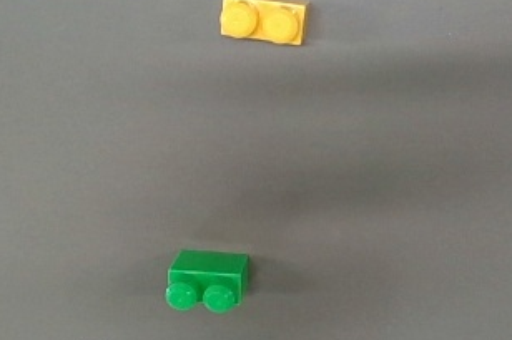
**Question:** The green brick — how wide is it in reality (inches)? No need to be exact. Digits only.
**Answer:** 3

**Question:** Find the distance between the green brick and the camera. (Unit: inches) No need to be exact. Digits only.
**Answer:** 22

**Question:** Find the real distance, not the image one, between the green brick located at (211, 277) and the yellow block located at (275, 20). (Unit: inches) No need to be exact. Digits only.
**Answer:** 9

